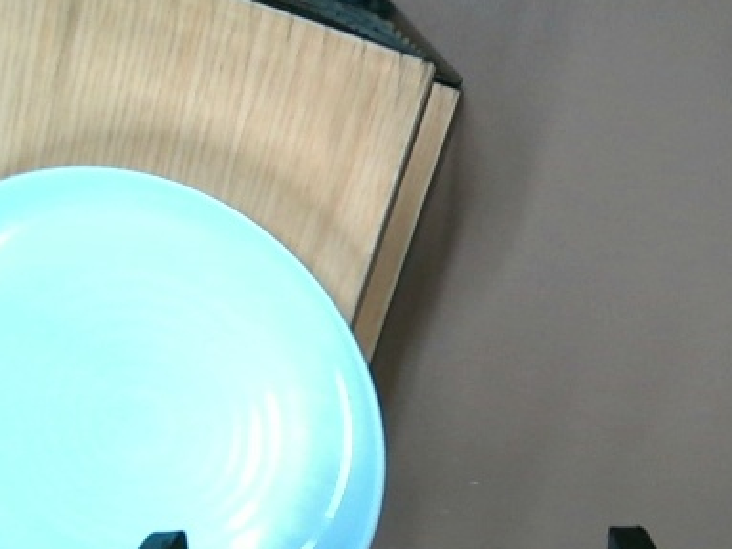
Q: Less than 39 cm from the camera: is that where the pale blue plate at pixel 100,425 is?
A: Yes.
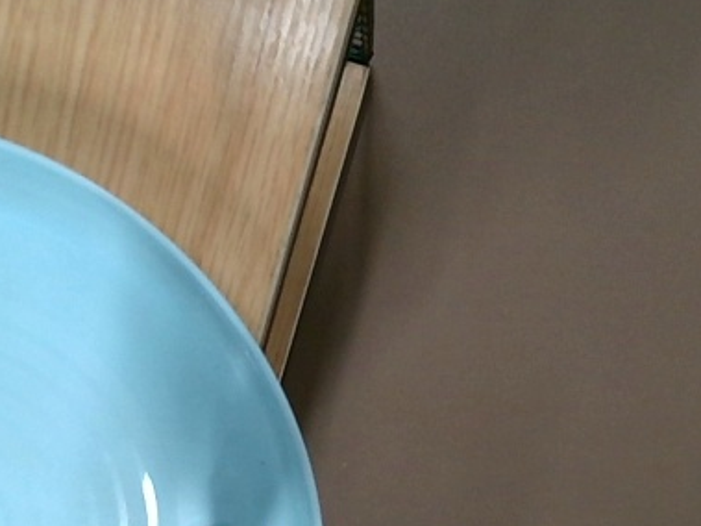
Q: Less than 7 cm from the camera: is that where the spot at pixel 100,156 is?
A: No.
